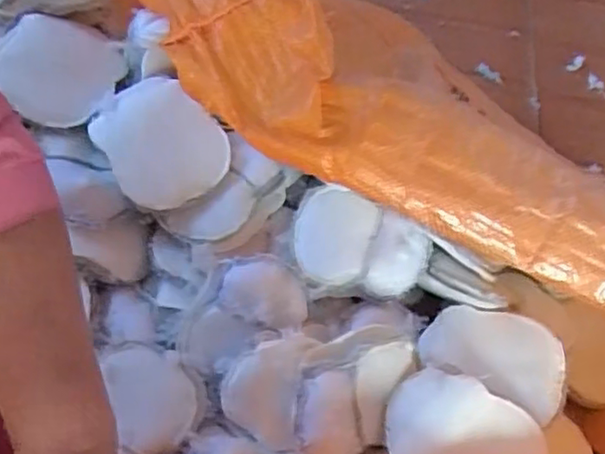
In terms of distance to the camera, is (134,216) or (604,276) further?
(134,216)

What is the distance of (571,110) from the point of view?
4.322 ft

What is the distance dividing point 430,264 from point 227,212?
274mm

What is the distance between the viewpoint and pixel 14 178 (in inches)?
14.21

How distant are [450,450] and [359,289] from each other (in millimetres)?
221

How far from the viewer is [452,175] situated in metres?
0.407

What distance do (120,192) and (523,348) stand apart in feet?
1.747

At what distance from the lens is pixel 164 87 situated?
2.621ft

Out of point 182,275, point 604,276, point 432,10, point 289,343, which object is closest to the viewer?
point 604,276

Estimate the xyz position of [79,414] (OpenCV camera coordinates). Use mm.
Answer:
(-115, 96, 322)

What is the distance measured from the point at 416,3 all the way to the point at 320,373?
38.74 inches

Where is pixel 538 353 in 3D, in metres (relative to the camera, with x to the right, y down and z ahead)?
(0.284, 0.153, 0.754)

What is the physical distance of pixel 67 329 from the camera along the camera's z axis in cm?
33.5

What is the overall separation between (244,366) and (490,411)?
0.282 metres

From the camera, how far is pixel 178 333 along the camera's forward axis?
775mm

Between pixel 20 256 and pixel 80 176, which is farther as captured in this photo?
pixel 80 176

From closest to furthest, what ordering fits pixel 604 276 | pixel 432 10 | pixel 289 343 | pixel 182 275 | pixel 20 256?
pixel 20 256 → pixel 604 276 → pixel 289 343 → pixel 182 275 → pixel 432 10

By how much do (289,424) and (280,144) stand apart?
41.8 centimetres

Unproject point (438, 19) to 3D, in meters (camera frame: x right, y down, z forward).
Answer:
(0.306, -0.468, 1.410)

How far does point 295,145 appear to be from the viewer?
0.408 m

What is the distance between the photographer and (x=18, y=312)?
33.0cm

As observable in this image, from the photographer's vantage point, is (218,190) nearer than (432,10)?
Yes

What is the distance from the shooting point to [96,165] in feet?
2.561
